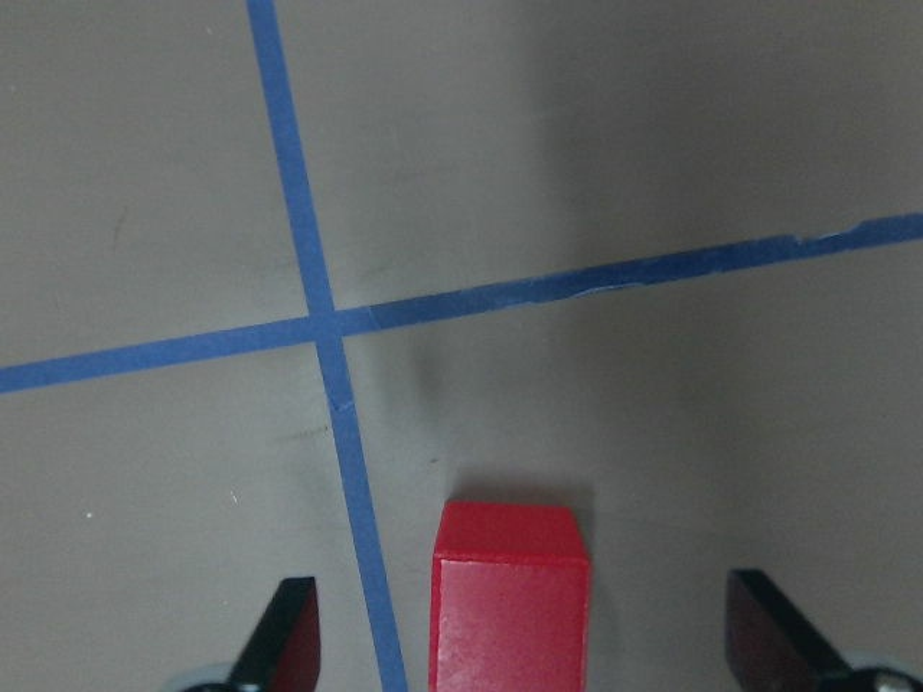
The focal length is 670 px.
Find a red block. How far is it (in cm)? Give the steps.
Position in the image: (511, 562)
Endpoints: (433, 596), (587, 602)
Size in pixels = √((587 − 433)² + (602 − 596)²) = 154 px
Physical size ≈ 4.8 cm
Depth = focal length × physical size ÷ size in pixels = 670 × 4.8 ÷ 154 = 20.9 cm
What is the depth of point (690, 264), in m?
0.241
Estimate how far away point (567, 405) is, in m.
0.249
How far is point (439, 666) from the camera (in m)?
0.210
